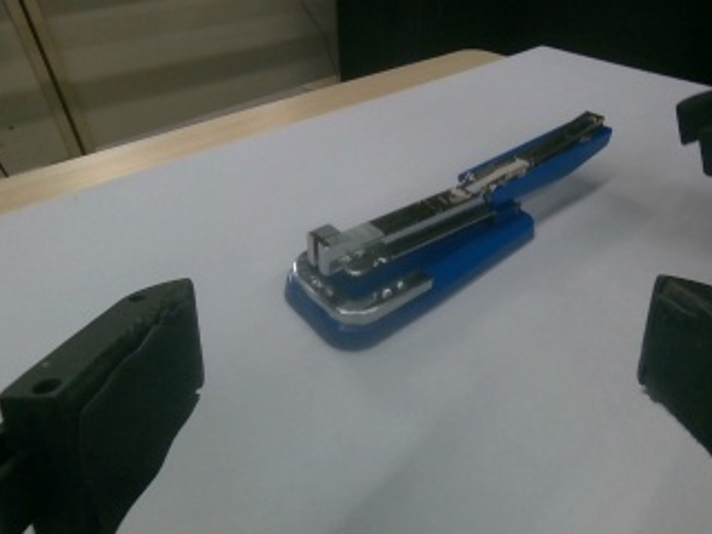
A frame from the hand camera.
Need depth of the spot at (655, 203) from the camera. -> 11.2 inches
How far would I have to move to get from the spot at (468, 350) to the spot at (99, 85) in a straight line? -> 54.5 inches
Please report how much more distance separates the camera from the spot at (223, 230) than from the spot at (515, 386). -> 3.3 inches
